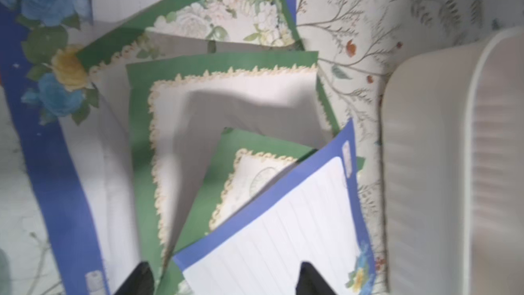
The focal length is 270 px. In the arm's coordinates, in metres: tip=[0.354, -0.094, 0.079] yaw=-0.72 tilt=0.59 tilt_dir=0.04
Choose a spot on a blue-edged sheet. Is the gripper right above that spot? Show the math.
Blue-edged sheet: pixel (301, 222)
Spot straight below the gripper: (187, 228)
Offset right in the picture ≈ 0.071 m
Offset up in the picture ≈ -0.010 m (measured in the arm's xy plane; from this camera angle, the point appears above the landing spot)
Picture right, in the arm's axes = (cos(yaw), sin(yaw)) = (cos(-0.72), sin(-0.72)) = (0.752, -0.659)
Picture up, in the arm's axes = (-sin(yaw), cos(yaw)) = (0.659, 0.752)
Move = offset right × picture right + offset up × picture up = 0.071 × (0.752, -0.659) + (-0.010) × (0.659, 0.752) = (0.047, -0.054) m
Target = tip + move = (0.354, -0.094) + (0.047, -0.054) = (0.401, -0.148) m
Length of the move = √(0.047² + (-0.054)²) = 0.072 m
Lined up (within 0.02 m)? 0.072 ≥ 0.02, so no
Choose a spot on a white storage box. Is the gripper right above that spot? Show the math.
White storage box: pixel (444, 187)
Spot straight below the gripper: (187, 228)
Offset right in the picture ≈ 0.169 m
Offset up in the picture ≈ 0.005 m
Picture right, in the arm's axes = (cos(yaw), sin(yaw)) = (cos(-0.72), sin(-0.72)) = (0.752, -0.659)
Picture up, in the arm's axes = (-sin(yaw), cos(yaw)) = (0.659, 0.752)
Move = offset right × picture right + offset up × picture up = 0.169 × (0.752, -0.659) + 0.005 × (0.659, 0.752) = (0.130, -0.108) m
Target = tip + move = (0.354, -0.094) + (0.130, -0.108) = (0.484, -0.202) m
Length of the move = √(0.130² + (-0.108)²) = 0.169 m
Lined up (within 0.02 m)? 0.169 ≥ 0.02, so no
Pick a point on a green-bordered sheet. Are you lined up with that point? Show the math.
Green-bordered sheet: pixel (251, 158)
Spot straight below the gripper: (187, 228)
Offset right in the picture ≈ 0.030 m
Offset up in the picture ≈ 0.032 m
Picture right, in the arm's axes = (cos(yaw), sin(yaw)) = (cos(-0.72), sin(-0.72)) = (0.752, -0.659)
Picture up, in the arm's axes = (-sin(yaw), cos(yaw)) = (0.659, 0.752)
Move = offset right × picture right + offset up × picture up = 0.030 × (0.752, -0.659) + 0.032 × (0.659, 0.752) = (0.044, 0.004) m
Target = tip + move = (0.354, -0.094) + (0.044, 0.004) = (0.398, -0.090) m
Length of the move = √(0.044² + 0.004²) = 0.044 m
Lined up (within 0.02 m)? 0.044 ≥ 0.02, so no
